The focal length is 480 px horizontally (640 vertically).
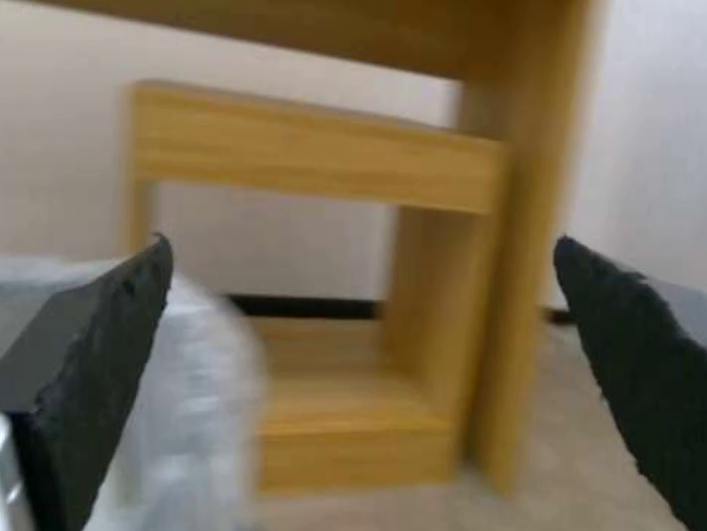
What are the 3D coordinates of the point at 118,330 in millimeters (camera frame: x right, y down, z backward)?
(-47, 10, -94)

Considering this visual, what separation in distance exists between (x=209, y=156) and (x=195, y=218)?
2.140 ft

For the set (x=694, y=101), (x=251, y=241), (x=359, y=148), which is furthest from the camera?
(x=694, y=101)

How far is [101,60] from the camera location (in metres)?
1.087

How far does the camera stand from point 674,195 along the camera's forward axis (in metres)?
1.771

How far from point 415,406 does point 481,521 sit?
18.5cm

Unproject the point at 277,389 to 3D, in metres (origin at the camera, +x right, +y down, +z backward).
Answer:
(-0.142, 0.172, -0.883)

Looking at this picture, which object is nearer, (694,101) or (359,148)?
(359,148)

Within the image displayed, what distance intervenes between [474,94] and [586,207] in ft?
3.082

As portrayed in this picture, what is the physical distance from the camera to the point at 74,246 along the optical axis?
1163 mm

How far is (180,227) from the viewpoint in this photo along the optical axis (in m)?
1.254

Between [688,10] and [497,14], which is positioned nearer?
[497,14]

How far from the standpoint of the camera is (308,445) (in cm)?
80.0

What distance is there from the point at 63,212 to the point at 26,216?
8.4 centimetres

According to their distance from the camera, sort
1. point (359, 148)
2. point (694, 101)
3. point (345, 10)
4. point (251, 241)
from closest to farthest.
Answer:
point (359, 148) < point (345, 10) < point (251, 241) < point (694, 101)

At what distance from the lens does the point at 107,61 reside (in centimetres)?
109.1

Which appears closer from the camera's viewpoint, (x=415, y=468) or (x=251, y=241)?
(x=415, y=468)

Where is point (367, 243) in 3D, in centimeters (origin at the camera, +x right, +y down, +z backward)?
(4.1, -5.0, -143.1)

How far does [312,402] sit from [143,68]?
0.739 meters

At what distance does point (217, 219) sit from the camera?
1.282 m

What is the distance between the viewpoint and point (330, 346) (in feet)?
3.504

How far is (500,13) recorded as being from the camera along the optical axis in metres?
0.877

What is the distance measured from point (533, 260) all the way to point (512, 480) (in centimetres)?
32.3
